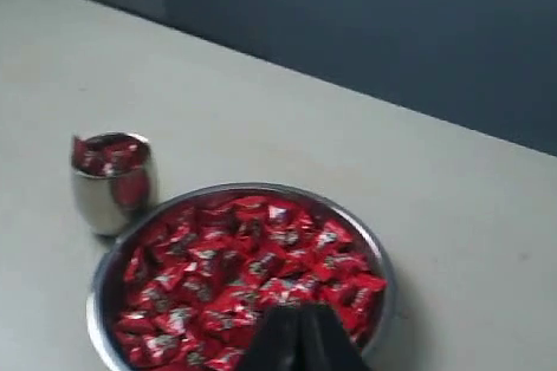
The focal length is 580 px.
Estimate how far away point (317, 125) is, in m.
0.69
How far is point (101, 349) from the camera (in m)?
0.40
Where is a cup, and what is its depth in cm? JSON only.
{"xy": [109, 202], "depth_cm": 49.2}
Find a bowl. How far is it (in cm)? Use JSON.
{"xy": [107, 297], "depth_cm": 44.3}
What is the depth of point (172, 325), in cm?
44.2
